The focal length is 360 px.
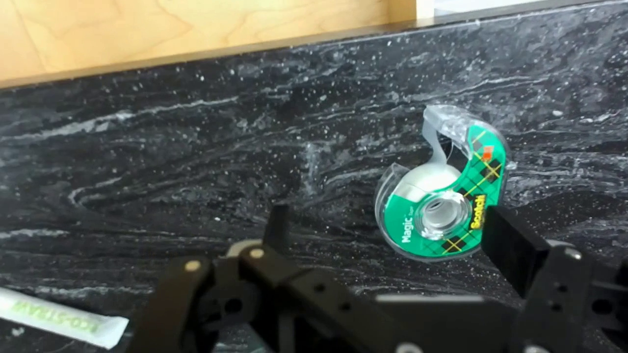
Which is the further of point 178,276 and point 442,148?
point 442,148

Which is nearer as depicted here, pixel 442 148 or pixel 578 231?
pixel 442 148

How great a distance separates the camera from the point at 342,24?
1.146 feet

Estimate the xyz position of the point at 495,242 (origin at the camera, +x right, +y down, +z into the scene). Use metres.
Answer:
(0.074, 0.027, 0.148)

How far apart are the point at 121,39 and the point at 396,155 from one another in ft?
0.956

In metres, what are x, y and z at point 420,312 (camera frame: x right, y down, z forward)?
(0.026, 0.034, 0.092)

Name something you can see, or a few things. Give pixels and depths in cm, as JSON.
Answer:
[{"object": "tape", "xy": [417, 226], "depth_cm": 22.2}]

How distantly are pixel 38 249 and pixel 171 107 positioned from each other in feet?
0.479

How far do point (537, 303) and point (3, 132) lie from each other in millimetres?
263

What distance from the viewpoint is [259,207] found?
22.9 cm

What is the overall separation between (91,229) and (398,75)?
0.704 feet

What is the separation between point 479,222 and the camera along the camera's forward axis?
22.6 cm

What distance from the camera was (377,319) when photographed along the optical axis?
78 millimetres

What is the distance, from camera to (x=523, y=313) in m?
0.080

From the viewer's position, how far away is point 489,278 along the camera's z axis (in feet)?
0.906

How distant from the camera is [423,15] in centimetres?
25.3

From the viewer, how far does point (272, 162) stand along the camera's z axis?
0.710 ft

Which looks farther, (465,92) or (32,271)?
(32,271)
